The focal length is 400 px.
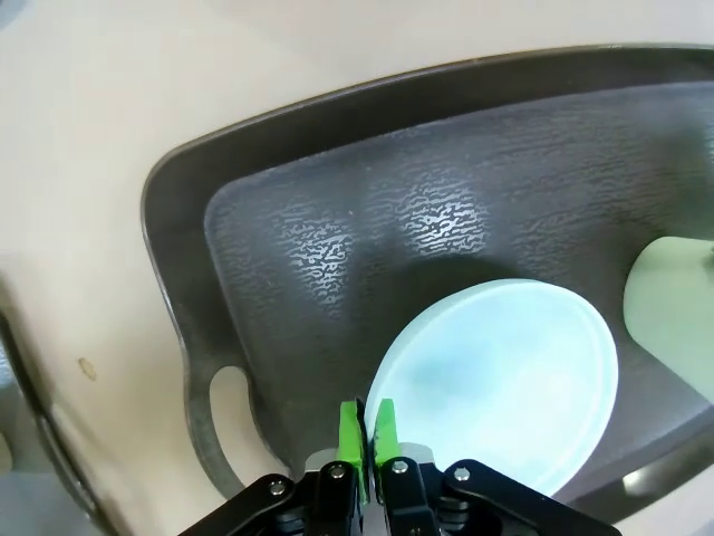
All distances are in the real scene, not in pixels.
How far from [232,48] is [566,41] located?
0.165m

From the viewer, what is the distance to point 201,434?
171 mm

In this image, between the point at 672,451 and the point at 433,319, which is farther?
the point at 672,451

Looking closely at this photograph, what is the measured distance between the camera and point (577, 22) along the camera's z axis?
0.523ft

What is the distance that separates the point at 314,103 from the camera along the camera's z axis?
0.515 feet

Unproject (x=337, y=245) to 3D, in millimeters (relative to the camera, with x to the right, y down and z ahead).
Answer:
(-6, -14, 177)

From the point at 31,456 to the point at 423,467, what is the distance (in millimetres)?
254

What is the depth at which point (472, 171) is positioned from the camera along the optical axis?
6.83 inches

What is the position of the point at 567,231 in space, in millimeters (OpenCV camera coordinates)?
(108, -22, 183)

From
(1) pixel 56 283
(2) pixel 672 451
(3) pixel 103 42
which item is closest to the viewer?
(3) pixel 103 42

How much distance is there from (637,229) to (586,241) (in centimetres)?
3.9

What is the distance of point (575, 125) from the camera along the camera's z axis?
17.2 cm

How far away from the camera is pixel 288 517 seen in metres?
0.103

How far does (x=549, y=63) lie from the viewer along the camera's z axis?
15.9cm

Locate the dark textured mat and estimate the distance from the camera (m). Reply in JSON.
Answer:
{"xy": [446, 201], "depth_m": 0.176}

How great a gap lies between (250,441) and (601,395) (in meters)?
0.187

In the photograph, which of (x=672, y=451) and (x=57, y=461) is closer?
(x=57, y=461)

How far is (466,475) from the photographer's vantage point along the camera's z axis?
10.9 cm
